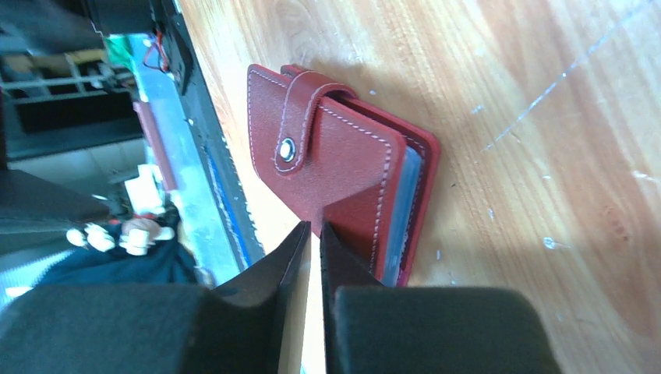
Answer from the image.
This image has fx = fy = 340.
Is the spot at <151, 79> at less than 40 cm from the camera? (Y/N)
N
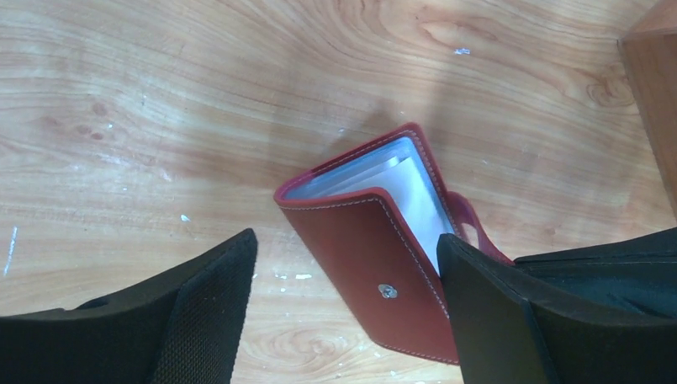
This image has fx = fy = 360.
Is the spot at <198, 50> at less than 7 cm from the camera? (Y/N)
N
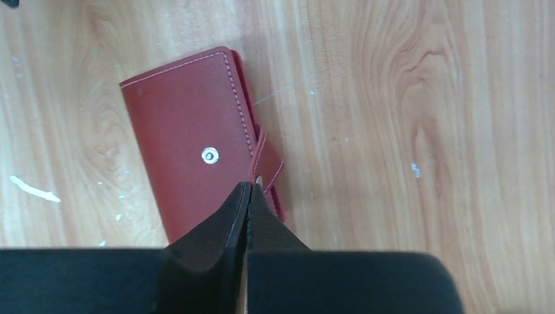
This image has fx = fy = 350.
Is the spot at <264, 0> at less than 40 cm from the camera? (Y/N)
Y
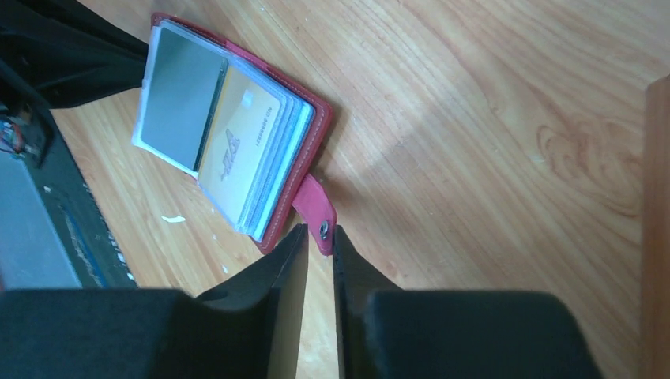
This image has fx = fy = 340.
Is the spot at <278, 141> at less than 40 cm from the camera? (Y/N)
Y
